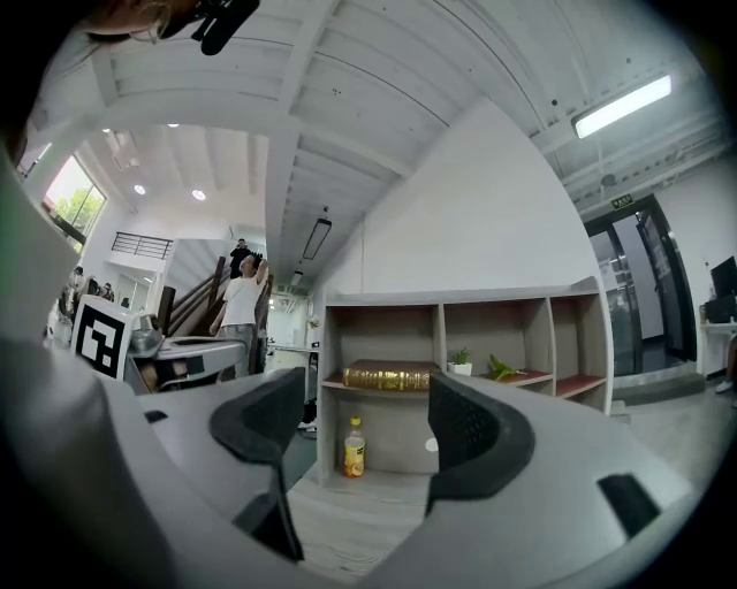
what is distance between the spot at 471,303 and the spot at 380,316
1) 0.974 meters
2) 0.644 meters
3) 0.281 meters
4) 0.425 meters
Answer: 3
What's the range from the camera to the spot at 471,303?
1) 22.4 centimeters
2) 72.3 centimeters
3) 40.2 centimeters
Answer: 3
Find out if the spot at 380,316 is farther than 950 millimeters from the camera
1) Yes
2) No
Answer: 2
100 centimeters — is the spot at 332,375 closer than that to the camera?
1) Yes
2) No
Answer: 1
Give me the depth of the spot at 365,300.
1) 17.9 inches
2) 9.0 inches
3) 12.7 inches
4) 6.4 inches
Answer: 1
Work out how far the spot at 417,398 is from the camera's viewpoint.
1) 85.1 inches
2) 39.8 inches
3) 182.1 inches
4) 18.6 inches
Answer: 4
